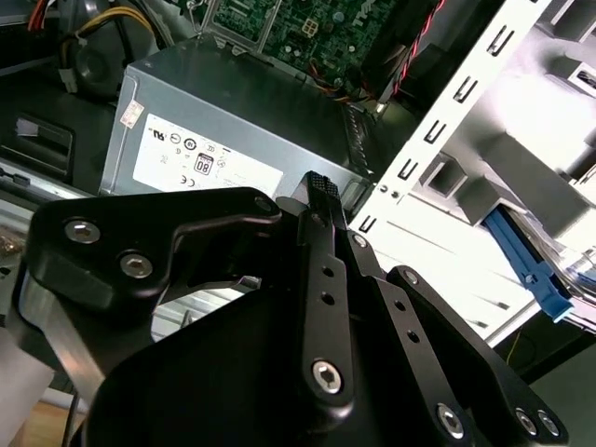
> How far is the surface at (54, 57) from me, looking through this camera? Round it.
31 cm.
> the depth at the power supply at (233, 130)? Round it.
It's roughly 19 cm from the lens.
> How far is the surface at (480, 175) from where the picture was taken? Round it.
37 cm, roughly.
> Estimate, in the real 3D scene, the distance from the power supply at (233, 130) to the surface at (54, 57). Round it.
approx 22 cm
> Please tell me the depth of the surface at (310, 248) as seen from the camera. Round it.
Depth: 10 cm.
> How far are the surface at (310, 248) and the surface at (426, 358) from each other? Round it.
It's about 4 cm.
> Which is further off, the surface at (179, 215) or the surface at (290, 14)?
The surface at (290, 14) is deeper.
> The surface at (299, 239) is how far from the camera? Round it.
It's about 11 cm away.
